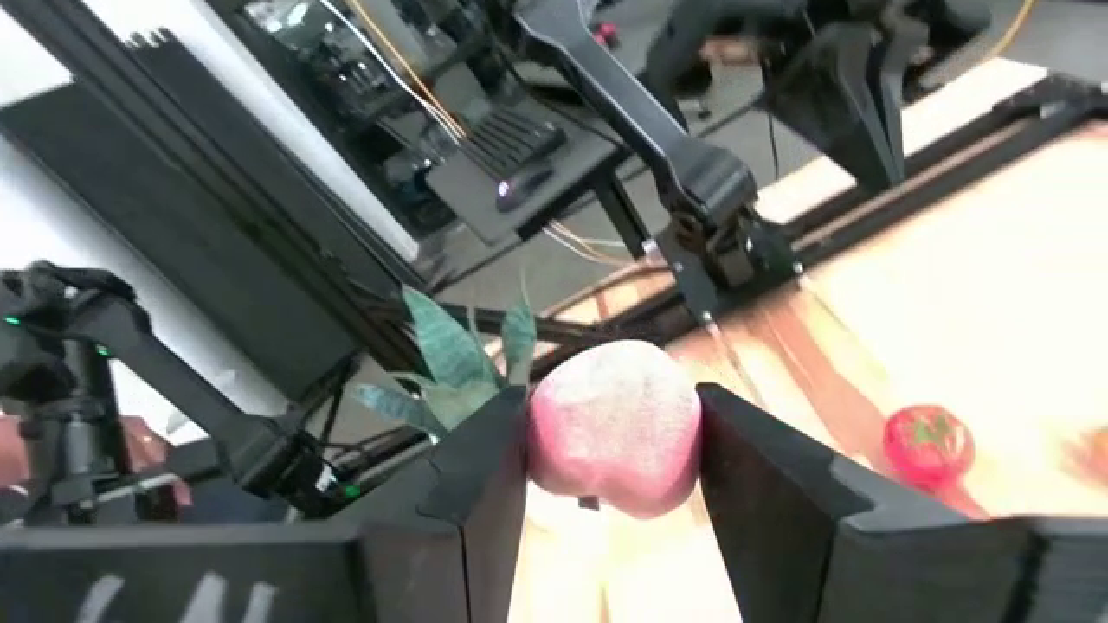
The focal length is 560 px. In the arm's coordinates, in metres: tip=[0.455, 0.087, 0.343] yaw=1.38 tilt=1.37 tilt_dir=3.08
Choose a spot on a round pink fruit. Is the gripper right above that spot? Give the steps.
Round pink fruit: at (617, 424)
Spot straight below the gripper: (619, 408)
Offset right in the picture ≈ 0.002 m
Offset up in the picture ≈ -0.013 m
Picture right, in the arm's axes = (cos(yaw), sin(yaw)) = (cos(1.38), sin(1.38)) = (0.190, 0.982)
Picture up, in the arm's axes = (-sin(yaw), cos(yaw)) = (-0.982, 0.190)
Move = offset right × picture right + offset up × picture up = 0.002 × (0.190, 0.982) + (-0.013) × (-0.982, 0.190) = (0.013, -0.001) m
New position = tip + move = (0.455, 0.087) + (0.013, -0.001) = (0.468, 0.086) m
Length of the move = √(0.013² + (-0.001)²) = 0.013 m
Lined up (within 0.02 m)? 0.013 < 0.02, so yes
